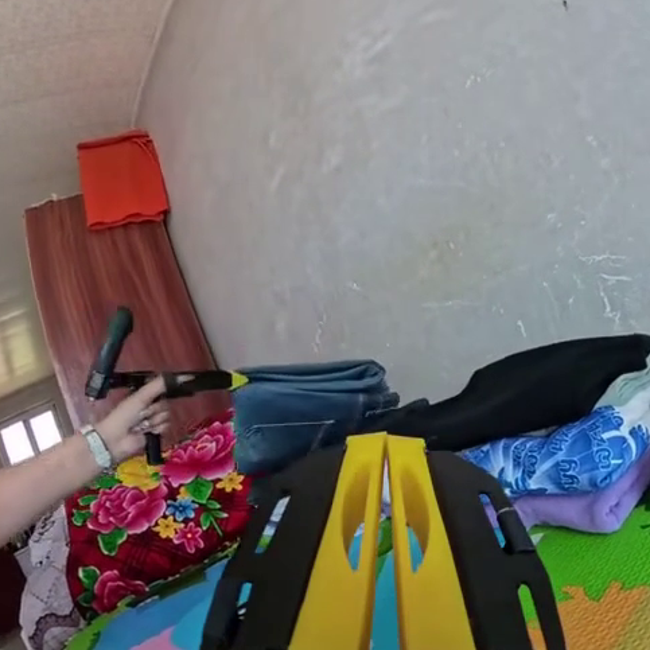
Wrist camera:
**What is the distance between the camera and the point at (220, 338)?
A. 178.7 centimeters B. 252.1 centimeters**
A.

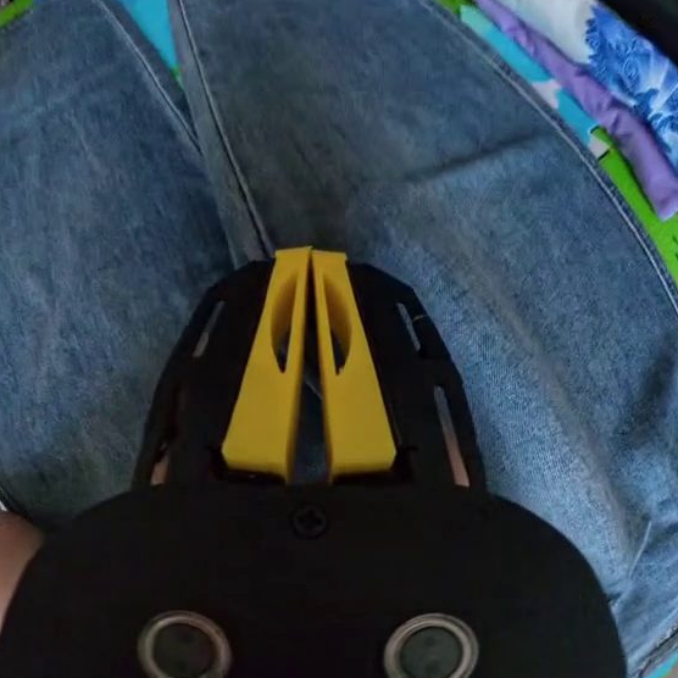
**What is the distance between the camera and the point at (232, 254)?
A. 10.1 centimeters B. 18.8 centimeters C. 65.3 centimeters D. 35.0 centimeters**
B.

